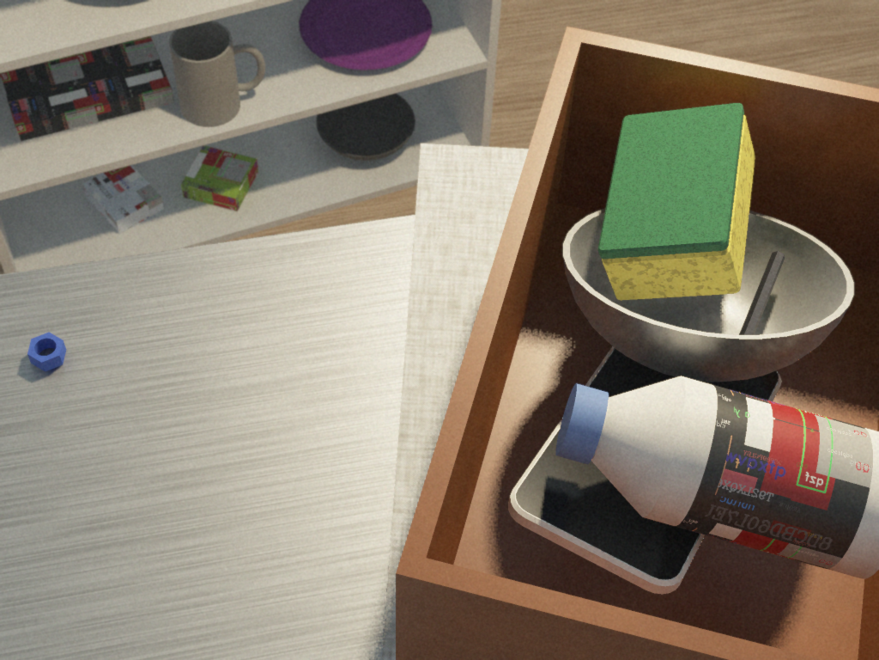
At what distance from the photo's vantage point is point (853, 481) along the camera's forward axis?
0.51m

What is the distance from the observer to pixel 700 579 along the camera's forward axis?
60.6 centimetres

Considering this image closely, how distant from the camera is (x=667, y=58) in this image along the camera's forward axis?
2.085 ft

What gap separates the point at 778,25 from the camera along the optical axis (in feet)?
7.03

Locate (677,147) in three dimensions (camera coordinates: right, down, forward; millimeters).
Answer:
(110, -84, 614)

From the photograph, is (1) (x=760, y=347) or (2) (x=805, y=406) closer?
(1) (x=760, y=347)

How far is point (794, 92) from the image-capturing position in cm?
63.1

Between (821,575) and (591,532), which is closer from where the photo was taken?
(591,532)

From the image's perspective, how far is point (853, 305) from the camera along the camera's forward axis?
0.70 m

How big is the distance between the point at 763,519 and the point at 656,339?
8.9 centimetres

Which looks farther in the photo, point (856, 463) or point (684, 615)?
point (684, 615)

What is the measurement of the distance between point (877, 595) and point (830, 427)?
10.1cm

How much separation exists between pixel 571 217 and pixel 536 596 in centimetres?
30.3

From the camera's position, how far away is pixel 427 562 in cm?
47.9

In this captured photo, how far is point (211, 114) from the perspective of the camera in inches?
65.91

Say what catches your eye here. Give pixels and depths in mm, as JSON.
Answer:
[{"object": "nut", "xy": [43, 345], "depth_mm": 671}]

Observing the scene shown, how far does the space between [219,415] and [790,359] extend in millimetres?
273

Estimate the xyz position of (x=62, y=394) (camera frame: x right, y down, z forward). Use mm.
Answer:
(-186, 32, 658)
